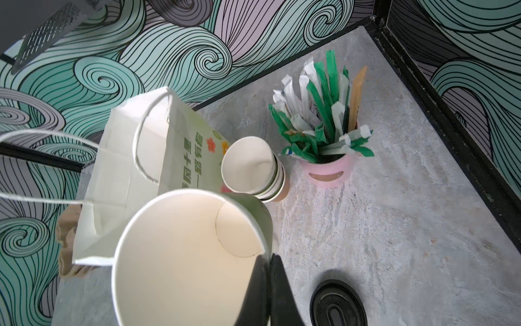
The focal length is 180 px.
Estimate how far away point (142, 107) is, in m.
0.295
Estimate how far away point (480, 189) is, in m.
0.313
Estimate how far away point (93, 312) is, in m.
0.505
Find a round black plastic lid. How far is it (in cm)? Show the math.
Location: (335, 307)
Opposite edges: (310, 302), (361, 302)
Apparent size = 361 - 310 = 51 px
Actual size ~ 8.2 cm
Depth = focal length * actual size / apparent size = 180 * 8.2 / 51 = 28.9 cm
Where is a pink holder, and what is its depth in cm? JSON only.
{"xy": [330, 174], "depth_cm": 30.5}
